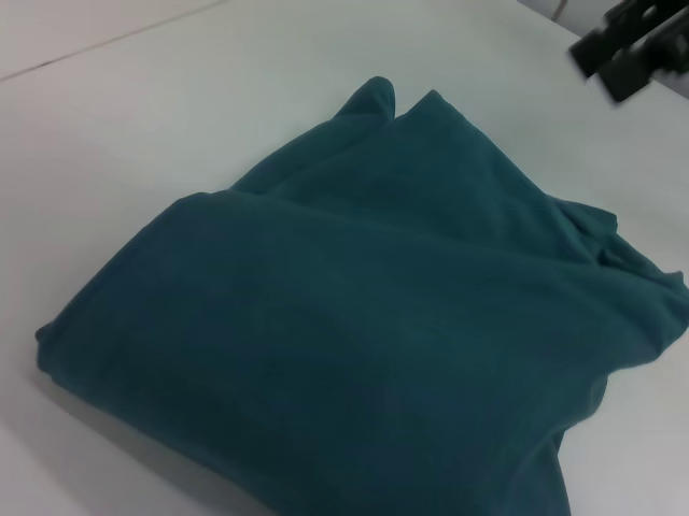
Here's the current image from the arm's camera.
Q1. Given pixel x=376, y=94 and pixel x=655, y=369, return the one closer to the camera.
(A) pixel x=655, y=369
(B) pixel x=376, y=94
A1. (A)

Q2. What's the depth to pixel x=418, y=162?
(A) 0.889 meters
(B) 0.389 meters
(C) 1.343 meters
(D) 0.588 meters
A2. (B)

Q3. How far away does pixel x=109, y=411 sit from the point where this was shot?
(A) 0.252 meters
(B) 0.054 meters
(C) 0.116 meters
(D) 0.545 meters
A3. (A)

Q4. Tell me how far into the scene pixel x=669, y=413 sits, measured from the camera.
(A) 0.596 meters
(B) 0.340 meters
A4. (B)

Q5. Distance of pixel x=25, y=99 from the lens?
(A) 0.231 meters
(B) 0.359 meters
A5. (B)

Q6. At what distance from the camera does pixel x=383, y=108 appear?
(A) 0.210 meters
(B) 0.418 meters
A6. (B)

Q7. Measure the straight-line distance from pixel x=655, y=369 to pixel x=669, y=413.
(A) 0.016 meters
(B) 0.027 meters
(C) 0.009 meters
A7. (B)

